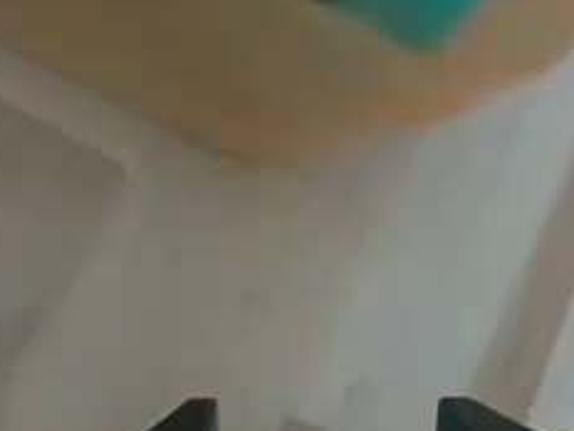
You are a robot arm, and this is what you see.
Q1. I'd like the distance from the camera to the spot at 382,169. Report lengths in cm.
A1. 15.3 centimeters.

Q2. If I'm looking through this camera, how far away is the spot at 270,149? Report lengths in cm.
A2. 13.4 centimeters.

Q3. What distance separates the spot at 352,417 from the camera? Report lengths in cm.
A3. 14.2 centimeters.

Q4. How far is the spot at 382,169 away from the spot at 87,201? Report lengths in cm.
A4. 5.5 centimeters.

